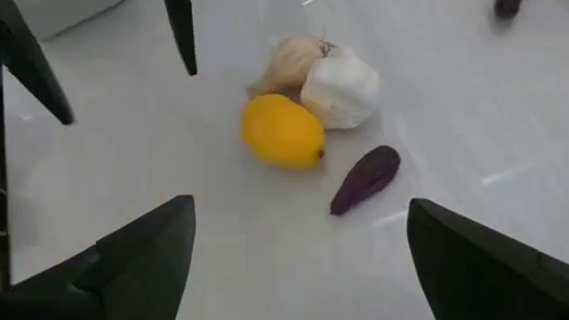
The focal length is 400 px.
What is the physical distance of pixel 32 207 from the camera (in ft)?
1.14

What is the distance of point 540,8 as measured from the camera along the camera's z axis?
306 millimetres

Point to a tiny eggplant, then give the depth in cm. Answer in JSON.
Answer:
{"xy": [366, 178], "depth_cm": 27.5}

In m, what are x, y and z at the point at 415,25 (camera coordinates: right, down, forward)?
(0.105, -0.109, 0.325)

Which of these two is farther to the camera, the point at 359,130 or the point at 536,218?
the point at 359,130

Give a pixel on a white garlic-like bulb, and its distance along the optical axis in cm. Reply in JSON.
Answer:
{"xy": [341, 89], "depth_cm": 27.2}

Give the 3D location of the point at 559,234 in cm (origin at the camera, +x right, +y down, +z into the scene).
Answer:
(17.0, 4.6, 25.8)

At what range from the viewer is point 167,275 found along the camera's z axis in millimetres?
83

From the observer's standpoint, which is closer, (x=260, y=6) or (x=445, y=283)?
(x=445, y=283)

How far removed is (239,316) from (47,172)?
0.22m

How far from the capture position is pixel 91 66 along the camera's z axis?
1.267ft

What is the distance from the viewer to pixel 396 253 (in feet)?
0.90

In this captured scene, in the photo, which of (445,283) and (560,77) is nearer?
(445,283)

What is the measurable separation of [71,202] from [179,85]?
138 millimetres

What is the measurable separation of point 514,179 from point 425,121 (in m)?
0.07

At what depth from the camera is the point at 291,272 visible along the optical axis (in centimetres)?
28.4

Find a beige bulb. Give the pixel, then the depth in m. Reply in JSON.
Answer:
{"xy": [290, 62], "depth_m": 0.298}

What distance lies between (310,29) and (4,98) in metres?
0.32

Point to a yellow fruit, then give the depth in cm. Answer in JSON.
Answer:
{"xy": [284, 130], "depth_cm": 26.9}

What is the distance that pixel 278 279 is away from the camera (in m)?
0.28

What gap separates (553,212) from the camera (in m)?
0.26
